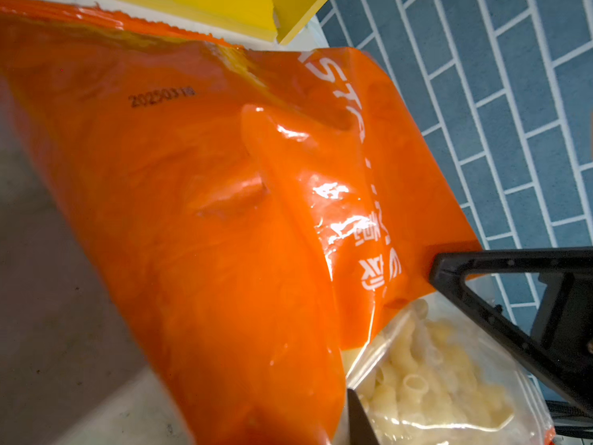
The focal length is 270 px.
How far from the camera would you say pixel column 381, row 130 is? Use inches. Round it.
6

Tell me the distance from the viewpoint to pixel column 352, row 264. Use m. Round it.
0.11

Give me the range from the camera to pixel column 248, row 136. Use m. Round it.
0.08

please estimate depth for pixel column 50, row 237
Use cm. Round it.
13

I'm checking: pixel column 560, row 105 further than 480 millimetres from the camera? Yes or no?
no

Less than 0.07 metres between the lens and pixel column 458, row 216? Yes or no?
no

